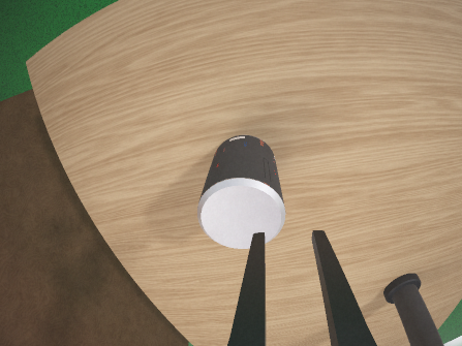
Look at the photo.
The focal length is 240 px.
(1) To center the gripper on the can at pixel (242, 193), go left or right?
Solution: left
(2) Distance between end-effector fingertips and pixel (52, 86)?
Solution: 34.3 centimetres
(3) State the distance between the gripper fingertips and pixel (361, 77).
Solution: 21.1 centimetres
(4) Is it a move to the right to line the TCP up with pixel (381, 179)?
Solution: yes
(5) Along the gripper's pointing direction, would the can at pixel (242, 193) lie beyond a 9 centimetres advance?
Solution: no
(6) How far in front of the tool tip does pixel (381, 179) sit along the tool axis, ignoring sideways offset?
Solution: 17.6 centimetres
